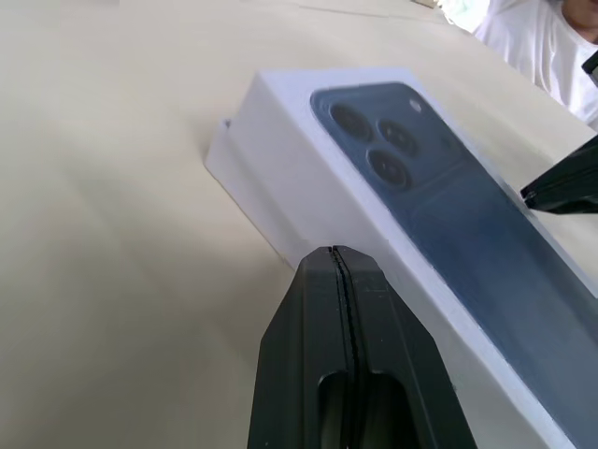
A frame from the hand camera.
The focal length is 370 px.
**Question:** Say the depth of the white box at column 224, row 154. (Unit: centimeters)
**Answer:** 12.7 cm.

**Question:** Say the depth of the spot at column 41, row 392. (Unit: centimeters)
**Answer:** 7.7 cm.

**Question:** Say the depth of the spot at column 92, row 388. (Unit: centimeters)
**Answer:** 8.1 cm.

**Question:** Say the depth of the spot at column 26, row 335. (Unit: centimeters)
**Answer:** 8.1 cm.

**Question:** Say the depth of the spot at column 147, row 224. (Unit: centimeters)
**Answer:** 11.0 cm.

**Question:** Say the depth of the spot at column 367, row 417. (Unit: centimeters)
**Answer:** 6.1 cm.

